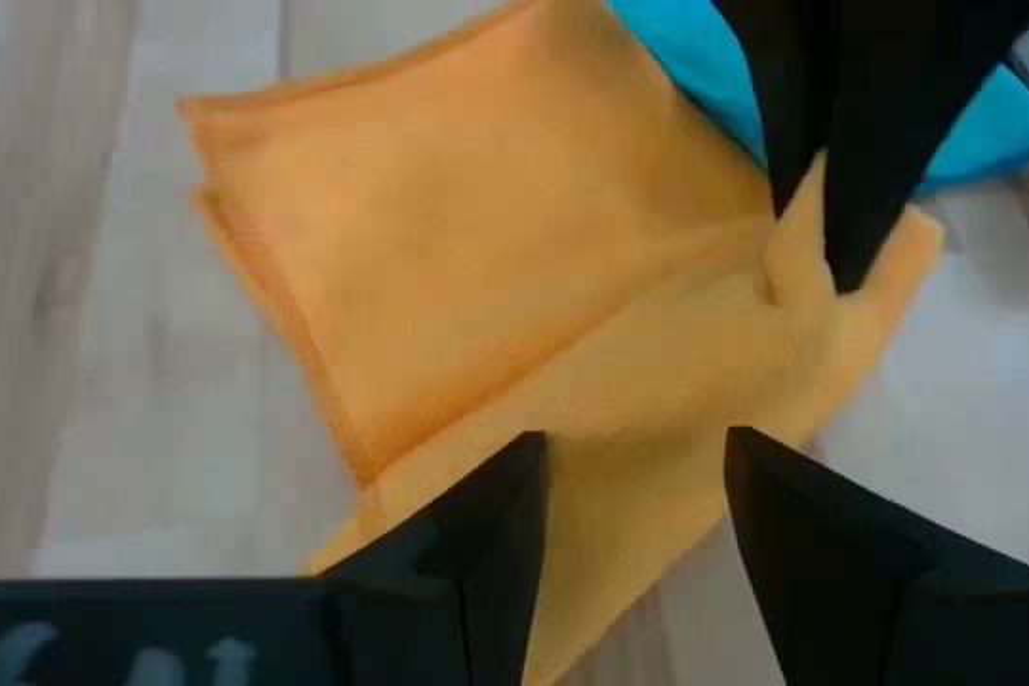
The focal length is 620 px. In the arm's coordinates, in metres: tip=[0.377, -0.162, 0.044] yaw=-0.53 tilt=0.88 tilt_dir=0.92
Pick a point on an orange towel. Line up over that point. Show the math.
Orange towel: pixel (513, 258)
Going straight down, the gripper lands at: (609, 491)
Error right in the image ≈ -0.023 m
Error up in the image ≈ 0.075 m
Image right, in the arm's axes = (cos(yaw), sin(yaw)) = (cos(-0.53), sin(-0.53)) = (0.863, -0.506)
Image up, in the arm's axes = (-sin(yaw), cos(yaw)) = (0.506, 0.863)
Move = error right × image right + error up × image up = -0.023 × (0.863, -0.506) + 0.075 × (0.506, 0.863) = (0.018, 0.076) m
Target = tip + move = (0.377, -0.162) + (0.018, 0.076) = (0.395, -0.086) m
Distance to move = √(0.018² + 0.076²) = 0.078 m
Lined up before moving (within 0.02 m)? 0.078 ≥ 0.02, so no
